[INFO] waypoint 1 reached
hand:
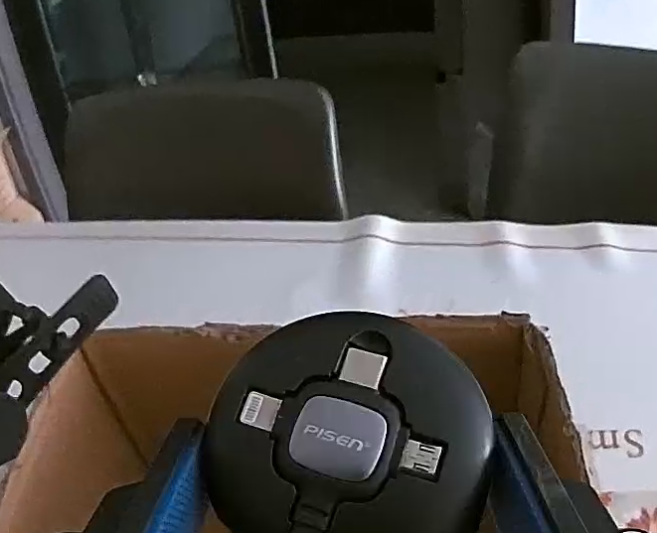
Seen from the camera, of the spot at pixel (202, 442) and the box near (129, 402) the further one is the box near (129, 402).
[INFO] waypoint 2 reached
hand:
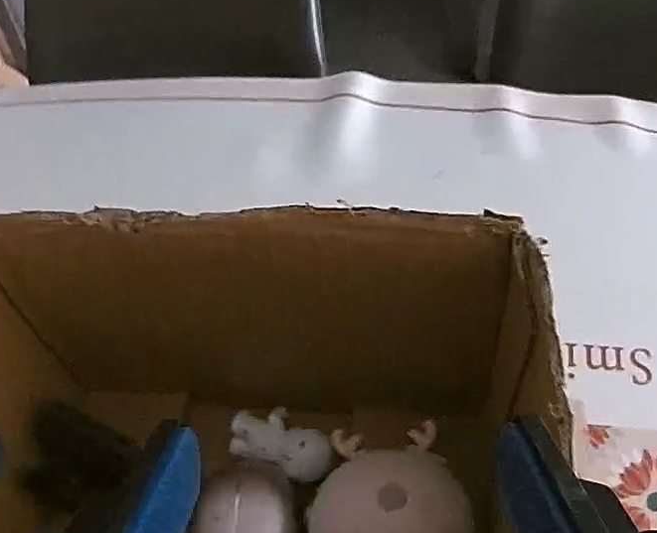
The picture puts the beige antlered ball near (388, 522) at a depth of 0.8 ft.
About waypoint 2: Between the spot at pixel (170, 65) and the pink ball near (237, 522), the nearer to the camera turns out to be the pink ball near (237, 522).
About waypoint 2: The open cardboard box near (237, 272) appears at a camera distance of 0.7 ft.
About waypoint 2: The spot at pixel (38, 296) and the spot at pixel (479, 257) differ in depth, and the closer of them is the spot at pixel (479, 257).
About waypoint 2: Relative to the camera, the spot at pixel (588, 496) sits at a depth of 0.3 ft.
